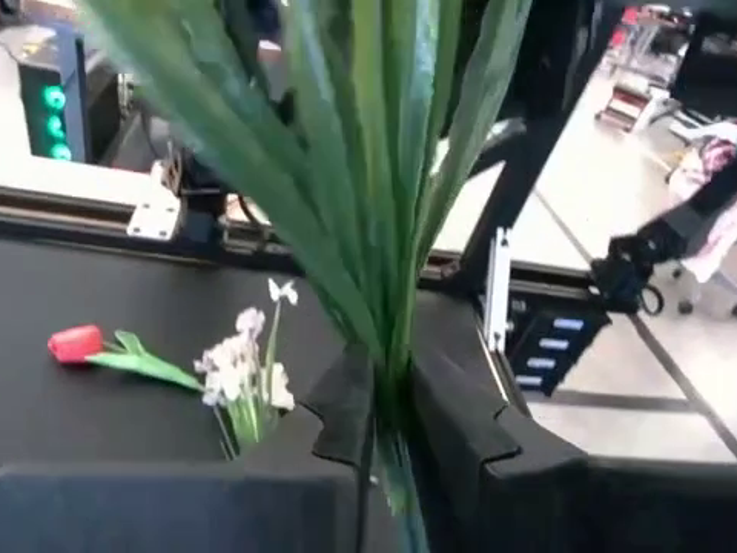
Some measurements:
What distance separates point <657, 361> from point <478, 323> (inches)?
75.7 in
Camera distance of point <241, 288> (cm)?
58.2 cm
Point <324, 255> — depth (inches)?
3.8 in
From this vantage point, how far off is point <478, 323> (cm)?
64.8 cm
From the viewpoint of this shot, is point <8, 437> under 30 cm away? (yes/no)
No
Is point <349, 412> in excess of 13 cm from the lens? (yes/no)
No
